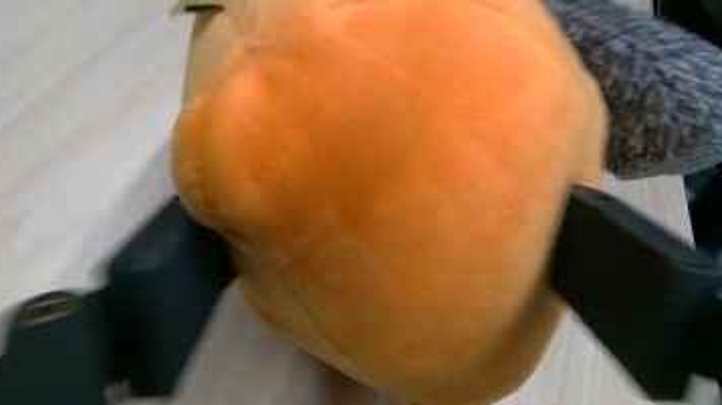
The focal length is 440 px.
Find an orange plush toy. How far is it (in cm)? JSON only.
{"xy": [388, 138], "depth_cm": 6.9}
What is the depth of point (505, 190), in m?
0.071
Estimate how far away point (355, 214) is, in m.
0.070
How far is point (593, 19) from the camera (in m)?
0.123
